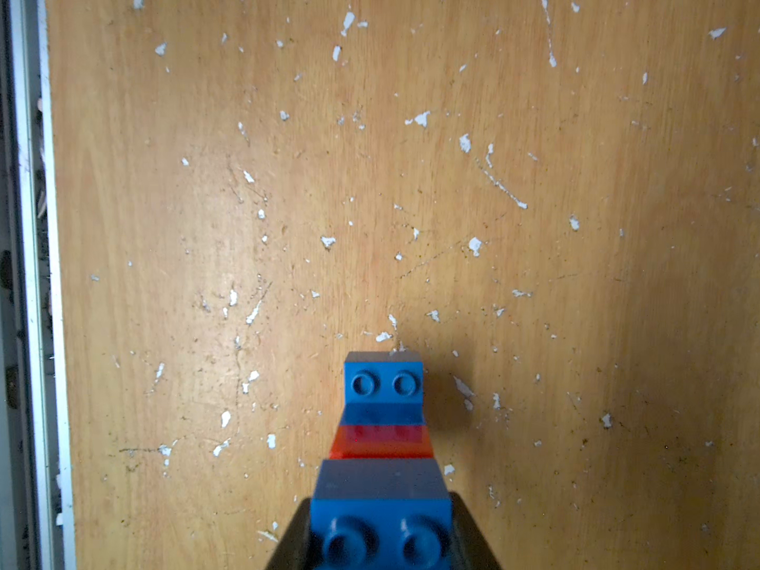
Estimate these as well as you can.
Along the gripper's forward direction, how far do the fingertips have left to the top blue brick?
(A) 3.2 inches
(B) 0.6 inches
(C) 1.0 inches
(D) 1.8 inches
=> (D) 1.8 inches
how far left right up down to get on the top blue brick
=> right by 0.2 inches, up by 0.3 inches
